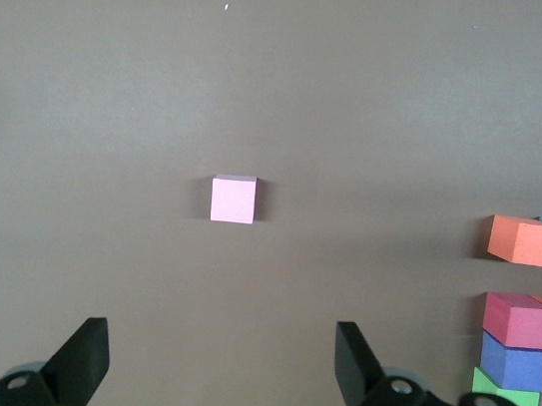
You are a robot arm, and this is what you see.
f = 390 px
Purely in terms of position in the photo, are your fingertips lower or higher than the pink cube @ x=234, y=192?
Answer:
lower
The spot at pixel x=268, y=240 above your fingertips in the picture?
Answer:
yep
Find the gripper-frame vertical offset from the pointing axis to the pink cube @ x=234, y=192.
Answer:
up by 3.4 centimetres
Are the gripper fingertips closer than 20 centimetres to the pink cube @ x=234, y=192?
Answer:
nope
